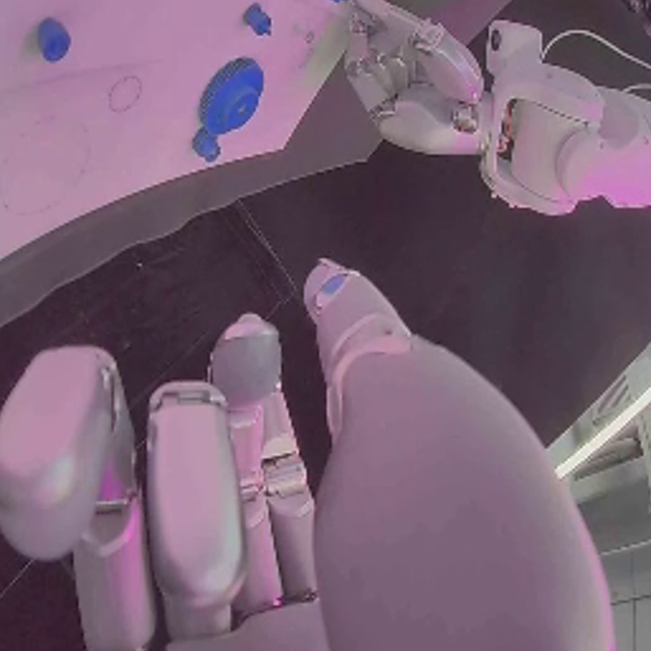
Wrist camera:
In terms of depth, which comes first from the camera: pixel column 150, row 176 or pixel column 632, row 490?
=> Pixel column 150, row 176
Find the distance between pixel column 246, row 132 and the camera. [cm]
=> About 35.7 centimetres
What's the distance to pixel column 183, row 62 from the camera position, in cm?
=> About 21.3 centimetres
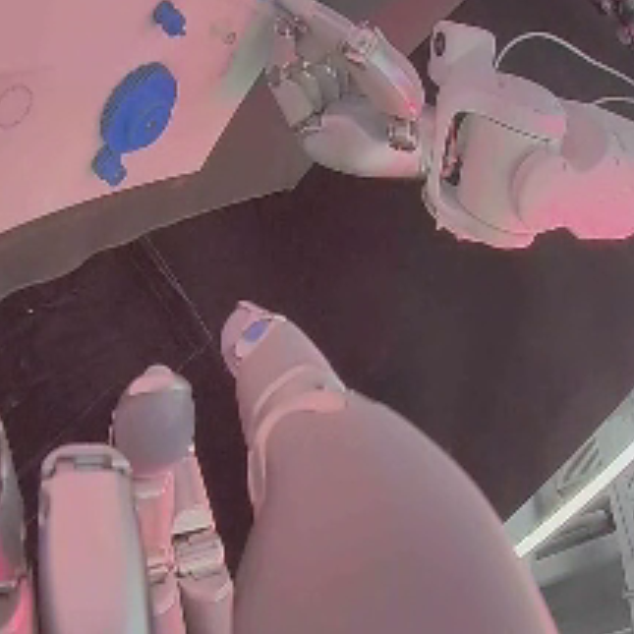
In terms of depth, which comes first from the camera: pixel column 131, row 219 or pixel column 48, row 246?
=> Pixel column 48, row 246
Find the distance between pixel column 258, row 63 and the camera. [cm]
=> About 37.1 centimetres
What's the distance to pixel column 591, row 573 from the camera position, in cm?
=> About 210.3 centimetres
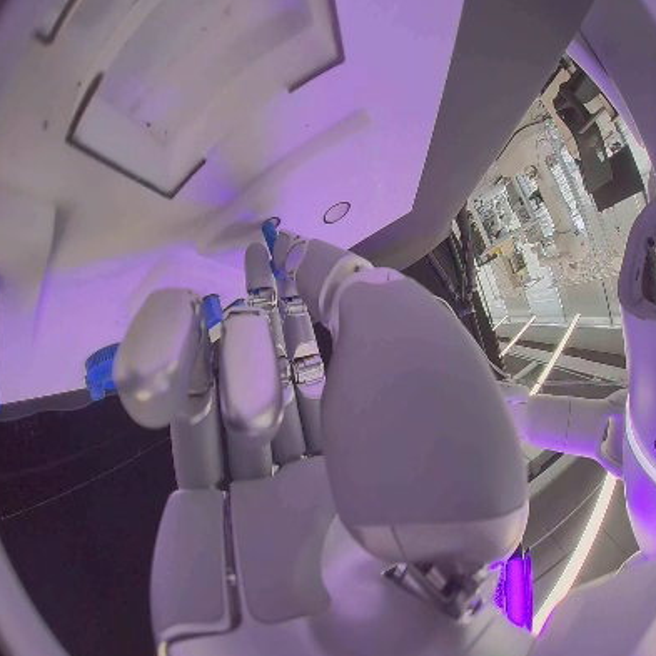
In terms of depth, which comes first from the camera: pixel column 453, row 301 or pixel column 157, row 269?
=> Pixel column 157, row 269
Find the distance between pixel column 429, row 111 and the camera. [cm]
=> About 10.4 centimetres
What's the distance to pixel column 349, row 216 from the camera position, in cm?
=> About 18.3 centimetres
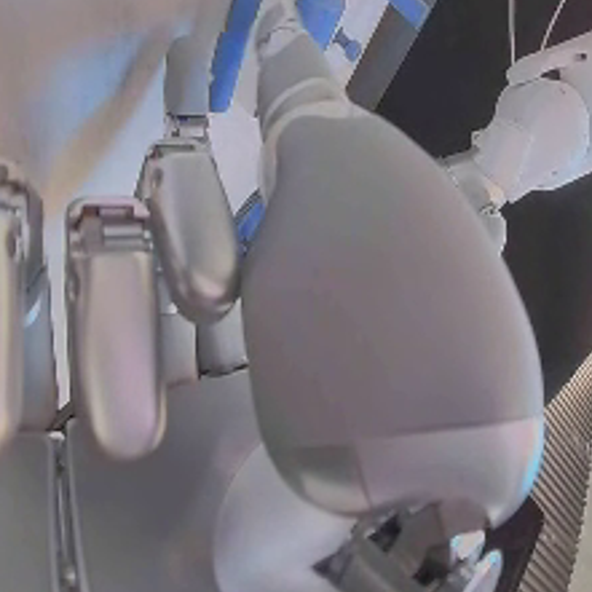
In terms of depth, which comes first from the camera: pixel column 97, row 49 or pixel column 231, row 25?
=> Pixel column 97, row 49
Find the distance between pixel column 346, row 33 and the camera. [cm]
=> About 24.6 centimetres
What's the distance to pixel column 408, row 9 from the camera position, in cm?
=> About 21.1 centimetres
